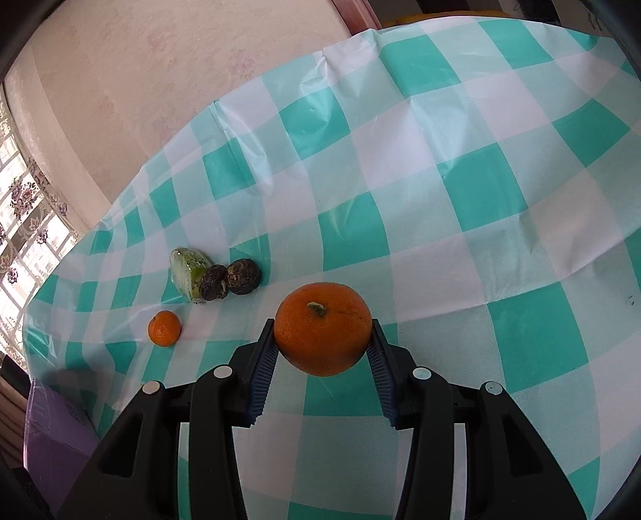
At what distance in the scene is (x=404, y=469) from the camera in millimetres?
82

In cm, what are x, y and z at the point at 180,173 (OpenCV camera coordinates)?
(-17.4, -11.2, 25.1)

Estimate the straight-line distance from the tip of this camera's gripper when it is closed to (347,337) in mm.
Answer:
35

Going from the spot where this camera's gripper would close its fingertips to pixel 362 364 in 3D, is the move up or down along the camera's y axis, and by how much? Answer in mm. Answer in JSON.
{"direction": "down", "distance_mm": 21}

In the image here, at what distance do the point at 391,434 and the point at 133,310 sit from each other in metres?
0.332

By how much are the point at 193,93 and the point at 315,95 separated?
22.42 inches

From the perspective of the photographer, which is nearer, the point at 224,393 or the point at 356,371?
the point at 224,393

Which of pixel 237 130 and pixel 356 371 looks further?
pixel 237 130

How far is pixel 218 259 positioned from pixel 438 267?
0.751ft

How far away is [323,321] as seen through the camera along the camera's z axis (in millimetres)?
96

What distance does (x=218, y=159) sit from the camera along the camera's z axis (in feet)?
0.769

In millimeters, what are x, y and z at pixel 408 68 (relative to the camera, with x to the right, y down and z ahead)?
(68, -157, 141)

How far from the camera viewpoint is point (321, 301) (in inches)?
4.00

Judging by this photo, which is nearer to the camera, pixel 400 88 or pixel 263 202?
pixel 400 88

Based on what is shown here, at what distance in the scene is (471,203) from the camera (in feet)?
0.493

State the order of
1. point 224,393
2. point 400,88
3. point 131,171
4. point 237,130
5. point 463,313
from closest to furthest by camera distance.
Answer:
point 224,393
point 463,313
point 400,88
point 237,130
point 131,171

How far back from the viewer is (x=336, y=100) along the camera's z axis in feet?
0.611

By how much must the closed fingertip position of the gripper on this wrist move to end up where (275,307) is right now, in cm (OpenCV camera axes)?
(-3.9, -0.2, 6.8)

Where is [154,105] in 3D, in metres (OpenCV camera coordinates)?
(-0.525, -0.504, 0.516)

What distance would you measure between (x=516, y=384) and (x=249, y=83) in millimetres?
320

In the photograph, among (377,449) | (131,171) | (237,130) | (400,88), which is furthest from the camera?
(131,171)

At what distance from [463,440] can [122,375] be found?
15.28 inches

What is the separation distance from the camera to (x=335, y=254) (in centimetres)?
20.3

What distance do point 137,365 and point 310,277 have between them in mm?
261

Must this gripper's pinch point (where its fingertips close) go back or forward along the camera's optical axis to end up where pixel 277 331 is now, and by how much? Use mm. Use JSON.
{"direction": "back", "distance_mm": 25}

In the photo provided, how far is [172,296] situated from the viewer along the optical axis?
27.1 centimetres

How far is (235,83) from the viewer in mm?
473
